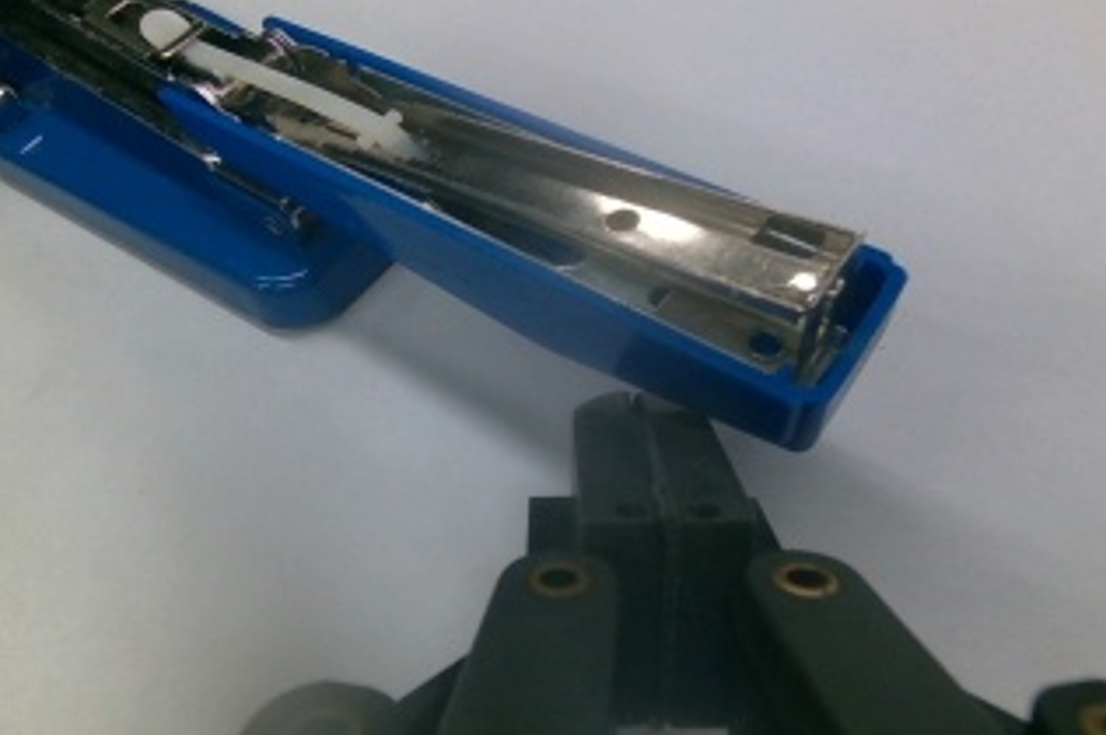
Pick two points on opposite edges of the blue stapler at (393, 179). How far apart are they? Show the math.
Real size ≈ 4.1 cm
Edges: (348, 303), (432, 77)
Size in the image = √((432 - 348)² + (303 - 77)²) = 241 px
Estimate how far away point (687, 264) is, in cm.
8.8
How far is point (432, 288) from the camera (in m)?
0.137
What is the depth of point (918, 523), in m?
0.109
